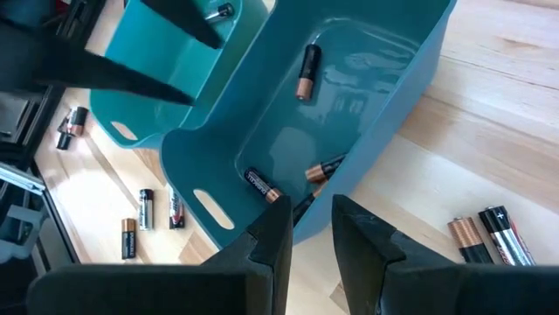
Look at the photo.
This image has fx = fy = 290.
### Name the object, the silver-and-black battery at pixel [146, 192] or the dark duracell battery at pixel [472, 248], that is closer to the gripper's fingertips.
the dark duracell battery

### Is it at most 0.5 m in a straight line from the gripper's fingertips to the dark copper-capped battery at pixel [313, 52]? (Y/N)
Y

